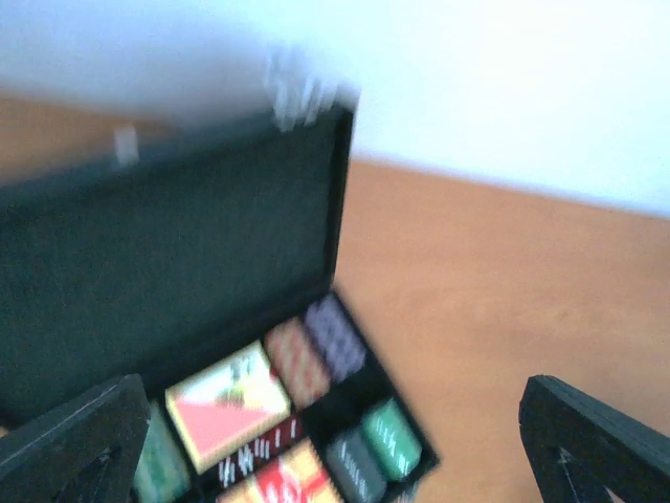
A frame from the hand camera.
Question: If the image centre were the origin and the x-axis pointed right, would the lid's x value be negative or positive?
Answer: negative

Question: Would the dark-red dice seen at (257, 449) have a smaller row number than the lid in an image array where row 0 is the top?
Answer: no

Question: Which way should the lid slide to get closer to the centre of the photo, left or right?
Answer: right

